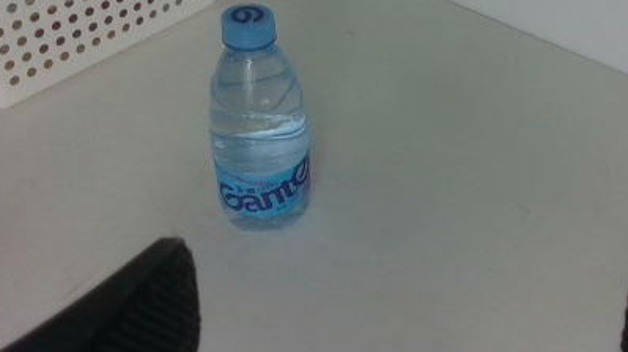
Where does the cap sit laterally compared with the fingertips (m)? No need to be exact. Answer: 0.08 metres left
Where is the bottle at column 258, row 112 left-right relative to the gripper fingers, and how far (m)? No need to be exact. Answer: 0.08 metres left
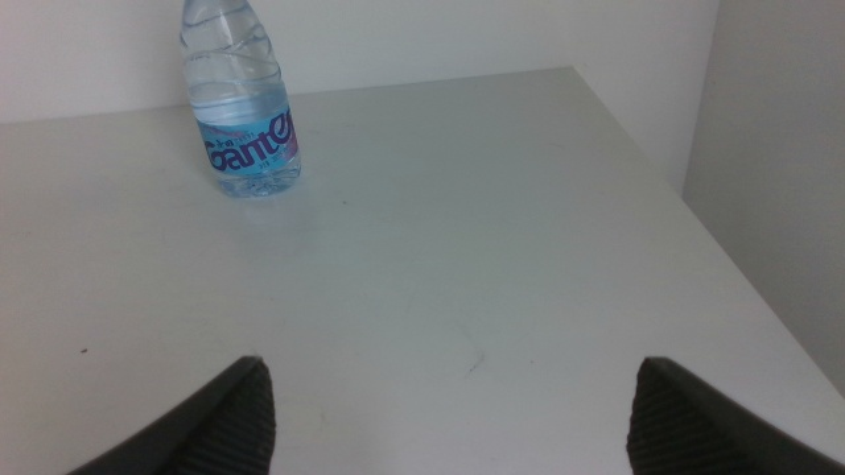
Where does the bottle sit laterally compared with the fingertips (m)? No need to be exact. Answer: 0.14 metres left
